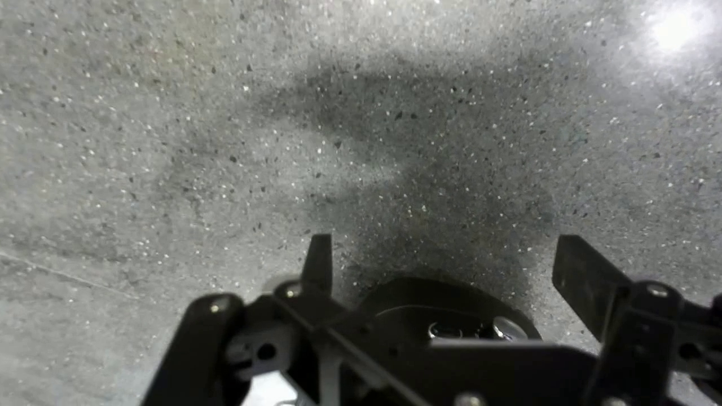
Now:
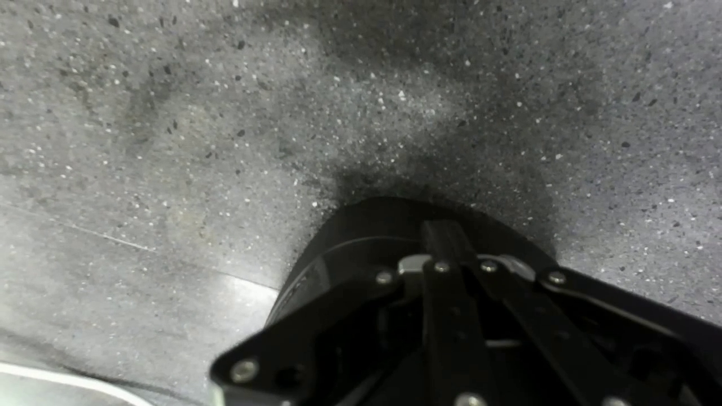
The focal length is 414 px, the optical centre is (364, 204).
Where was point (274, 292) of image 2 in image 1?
hidden
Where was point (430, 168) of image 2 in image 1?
[441, 256]
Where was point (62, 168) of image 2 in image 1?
[161, 256]
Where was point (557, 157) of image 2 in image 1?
[528, 249]
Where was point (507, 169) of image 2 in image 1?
[495, 257]
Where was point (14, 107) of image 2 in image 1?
[139, 211]
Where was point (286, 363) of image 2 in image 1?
on the gripper
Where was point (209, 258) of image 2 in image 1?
hidden
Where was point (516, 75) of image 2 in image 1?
[499, 197]
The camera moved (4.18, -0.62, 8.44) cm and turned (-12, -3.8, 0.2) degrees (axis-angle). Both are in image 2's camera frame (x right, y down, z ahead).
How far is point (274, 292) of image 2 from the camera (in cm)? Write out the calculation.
Match in image 1: hidden, so can't triangulate
Estimated depth ≈ 29.0 cm
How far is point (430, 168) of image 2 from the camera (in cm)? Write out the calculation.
Match in image 1: (441, 256)
Lens distortion: small
Without the rotation = (441, 256) rotated by (12, 3.8, -0.2) degrees = (470, 169)
Disparity in x = 470 - 430 = 40 px
Pixels from centre = 470 - 364 = 106 px
Depth = (focal length · move right - pixels from centre · move ahead) / disparity = (414 · 4.18 - 106 · 8.44) / 40 = (1730.52 - 894.64) / 40 = 835.88 / 40 = 20.9 cm
